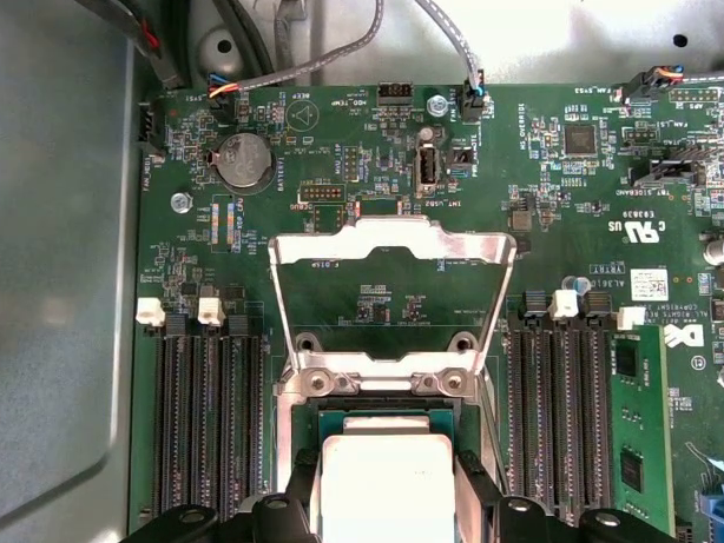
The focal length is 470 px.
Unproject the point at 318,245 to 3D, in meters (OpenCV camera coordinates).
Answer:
(-0.015, -0.009, 0.166)

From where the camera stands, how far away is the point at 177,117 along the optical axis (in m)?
0.175

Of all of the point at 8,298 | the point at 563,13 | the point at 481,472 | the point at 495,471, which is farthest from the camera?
the point at 563,13

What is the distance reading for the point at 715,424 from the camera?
0.162 m

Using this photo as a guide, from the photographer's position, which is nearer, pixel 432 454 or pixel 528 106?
pixel 432 454

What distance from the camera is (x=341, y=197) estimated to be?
171 millimetres

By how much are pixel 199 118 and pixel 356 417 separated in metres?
0.123

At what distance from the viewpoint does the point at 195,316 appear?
0.167 m

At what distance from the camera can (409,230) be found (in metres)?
0.166

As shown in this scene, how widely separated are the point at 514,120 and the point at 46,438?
0.596 ft

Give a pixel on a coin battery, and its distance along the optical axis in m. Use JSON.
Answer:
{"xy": [243, 161], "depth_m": 0.168}

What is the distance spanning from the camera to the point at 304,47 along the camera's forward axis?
194 millimetres

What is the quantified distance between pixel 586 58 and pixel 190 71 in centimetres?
16.2

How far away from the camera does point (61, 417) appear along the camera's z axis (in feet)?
0.430

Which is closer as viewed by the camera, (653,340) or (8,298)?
(8,298)

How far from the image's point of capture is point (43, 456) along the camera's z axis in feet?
0.403

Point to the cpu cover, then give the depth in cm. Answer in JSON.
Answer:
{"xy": [388, 239], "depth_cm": 16.9}

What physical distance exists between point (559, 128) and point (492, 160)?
0.028 m

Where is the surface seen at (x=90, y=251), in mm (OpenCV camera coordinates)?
(-87, -6, 147)
